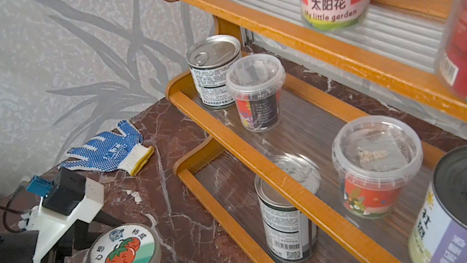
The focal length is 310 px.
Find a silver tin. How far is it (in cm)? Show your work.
Position in the image: (214, 53)
Endpoints: (213, 35), (213, 107)
Size in the image = 107 − 35 = 72 px
Actual size ≈ 9.6 cm
Distance = focal length × actual size ÷ size in the image = 310 × 9.6 ÷ 72 = 41.3 cm
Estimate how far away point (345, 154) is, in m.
0.263
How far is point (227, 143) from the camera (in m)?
0.388
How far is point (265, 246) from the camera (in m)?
0.464
